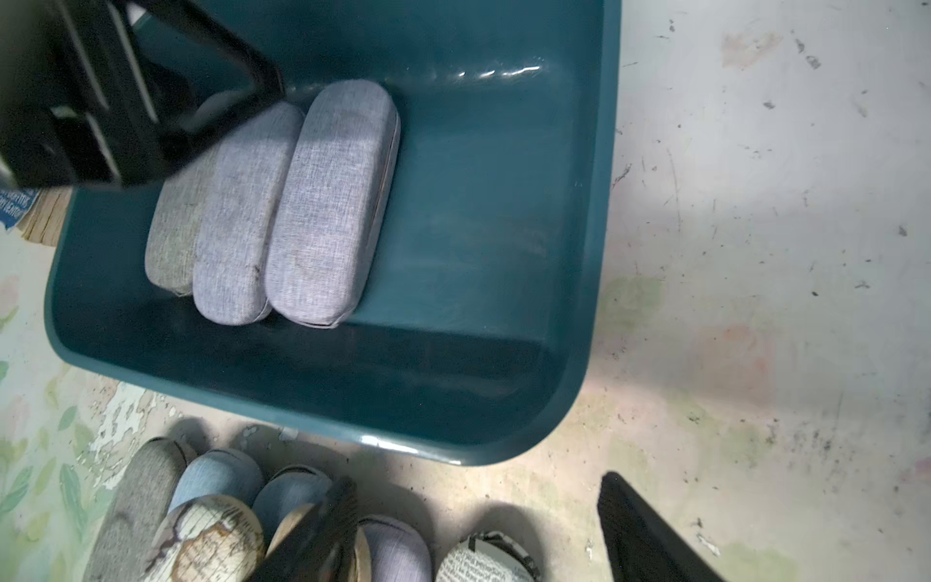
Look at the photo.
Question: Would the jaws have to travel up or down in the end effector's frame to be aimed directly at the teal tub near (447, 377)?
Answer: down

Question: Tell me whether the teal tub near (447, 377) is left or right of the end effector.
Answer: left

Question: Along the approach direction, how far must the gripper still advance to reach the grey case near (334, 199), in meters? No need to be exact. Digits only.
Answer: 0.15

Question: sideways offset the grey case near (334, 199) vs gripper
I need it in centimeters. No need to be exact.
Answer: left by 9

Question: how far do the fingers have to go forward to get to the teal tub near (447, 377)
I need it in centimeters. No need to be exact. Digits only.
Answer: 10

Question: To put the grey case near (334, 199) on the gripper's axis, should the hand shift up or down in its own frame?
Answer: up

